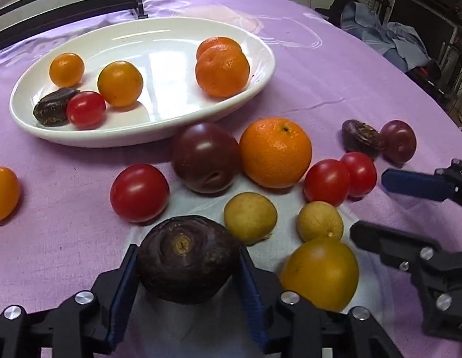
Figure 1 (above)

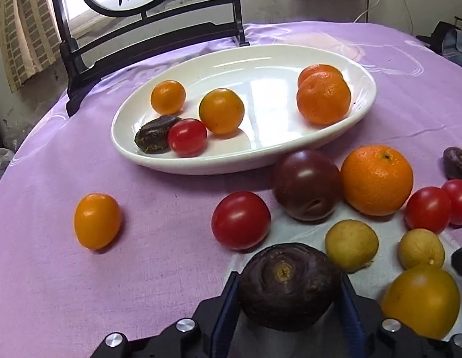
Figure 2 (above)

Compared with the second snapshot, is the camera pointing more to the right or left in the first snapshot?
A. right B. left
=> A.
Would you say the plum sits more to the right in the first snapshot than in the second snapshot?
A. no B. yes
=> A.
